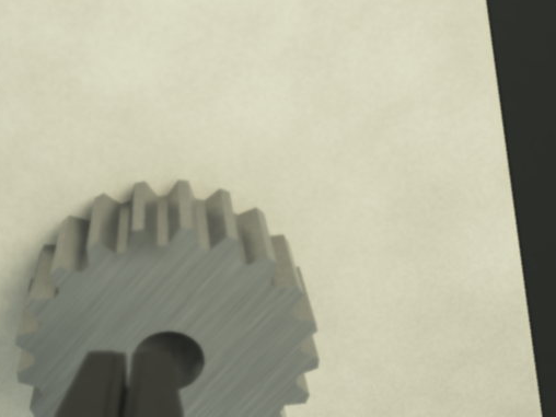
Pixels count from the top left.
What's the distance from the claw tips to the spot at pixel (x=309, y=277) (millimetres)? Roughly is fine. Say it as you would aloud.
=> fifty-nine millimetres
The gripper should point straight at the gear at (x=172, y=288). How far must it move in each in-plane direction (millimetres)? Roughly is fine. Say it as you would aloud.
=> five millimetres right and three millimetres up
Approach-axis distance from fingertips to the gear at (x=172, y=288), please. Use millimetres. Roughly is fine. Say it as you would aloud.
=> twenty-eight millimetres
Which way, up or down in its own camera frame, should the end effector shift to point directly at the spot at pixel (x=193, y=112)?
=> up
